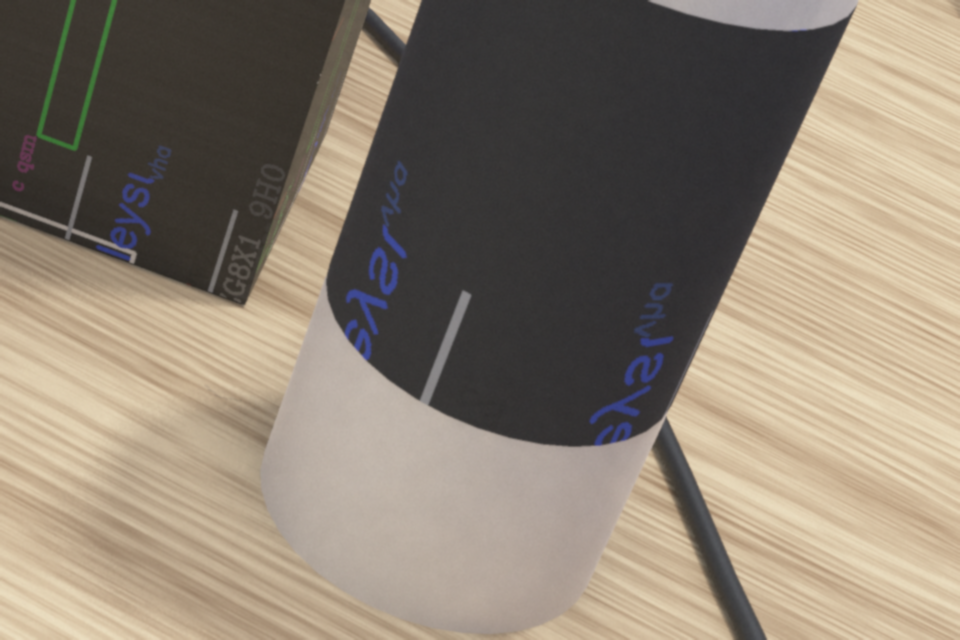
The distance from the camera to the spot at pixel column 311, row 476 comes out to 37.2 cm.
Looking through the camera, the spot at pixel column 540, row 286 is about 33.8 cm away.
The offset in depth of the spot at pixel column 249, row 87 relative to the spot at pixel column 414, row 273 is 6.1 cm.
